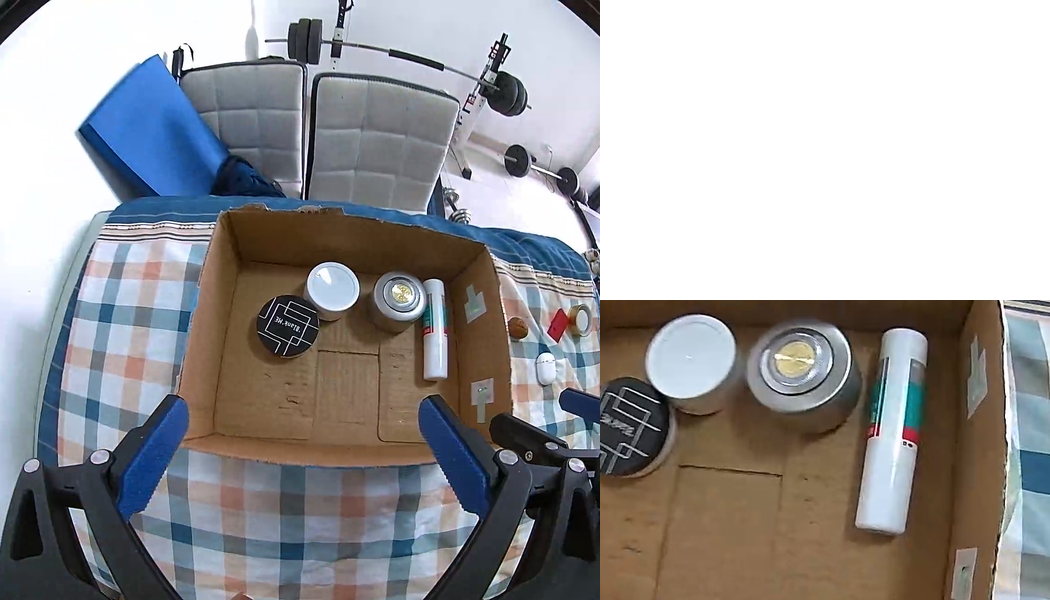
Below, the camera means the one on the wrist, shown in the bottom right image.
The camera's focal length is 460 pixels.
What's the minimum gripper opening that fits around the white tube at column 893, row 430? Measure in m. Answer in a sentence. In reality, the white tube at column 893, row 430 is 0.032 m wide.
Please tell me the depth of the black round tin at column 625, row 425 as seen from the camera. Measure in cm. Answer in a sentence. In this image, the depth of the black round tin at column 625, row 425 is roughly 31.1 cm.
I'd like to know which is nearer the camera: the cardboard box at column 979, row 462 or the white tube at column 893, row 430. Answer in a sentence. For the cardboard box at column 979, row 462 versus the white tube at column 893, row 430, closer to the camera is the cardboard box.
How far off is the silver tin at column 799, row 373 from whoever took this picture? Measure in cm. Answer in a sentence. Along the camera's viewing axis, the silver tin at column 799, row 373 is 27.0 cm out.
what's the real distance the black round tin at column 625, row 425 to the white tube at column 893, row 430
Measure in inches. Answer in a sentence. The straight-line distance between the black round tin at column 625, row 425 and the white tube at column 893, row 430 is 7.3 in.
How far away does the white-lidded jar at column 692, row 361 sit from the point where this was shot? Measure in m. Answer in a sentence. The distance between the lens and the white-lidded jar at column 692, row 361 is 0.304 m.
